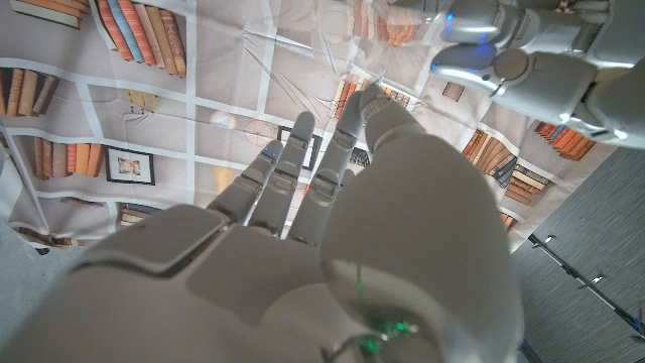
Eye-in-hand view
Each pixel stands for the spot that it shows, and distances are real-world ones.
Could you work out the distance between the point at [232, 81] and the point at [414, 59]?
Somewhere around 16.5 inches.
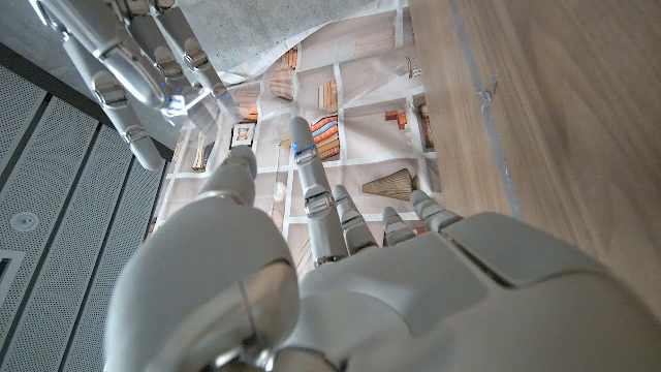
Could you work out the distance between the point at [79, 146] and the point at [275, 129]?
Somewhere around 44.0 inches.
